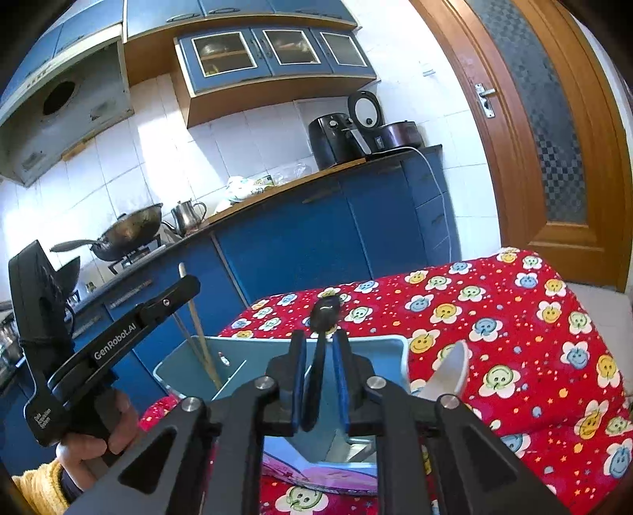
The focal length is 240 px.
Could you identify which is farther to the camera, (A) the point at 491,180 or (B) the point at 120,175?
(A) the point at 491,180

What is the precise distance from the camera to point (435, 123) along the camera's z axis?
1.037 meters

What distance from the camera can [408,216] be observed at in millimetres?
1019

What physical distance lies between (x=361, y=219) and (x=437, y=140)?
2.555 feet

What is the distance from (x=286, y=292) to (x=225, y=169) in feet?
2.422

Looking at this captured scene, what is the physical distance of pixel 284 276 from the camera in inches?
29.16

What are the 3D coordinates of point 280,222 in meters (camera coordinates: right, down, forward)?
(-0.110, -0.159, 0.711)

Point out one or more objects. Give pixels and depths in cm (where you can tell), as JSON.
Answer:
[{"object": "blue caddy", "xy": [399, 349], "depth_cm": 11.9}, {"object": "black spoon", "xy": [322, 336]}]

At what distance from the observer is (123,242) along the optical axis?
60.1cm

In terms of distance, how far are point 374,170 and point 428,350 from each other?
83.5 centimetres

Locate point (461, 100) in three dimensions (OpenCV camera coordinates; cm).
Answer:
(73.4, -89.1, 82.8)

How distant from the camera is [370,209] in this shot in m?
0.895

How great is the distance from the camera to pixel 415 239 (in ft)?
3.498

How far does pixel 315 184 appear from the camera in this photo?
0.754m

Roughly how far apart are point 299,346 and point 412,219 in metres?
1.079

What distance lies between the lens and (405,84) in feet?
3.323

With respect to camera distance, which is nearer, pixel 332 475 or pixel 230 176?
pixel 332 475
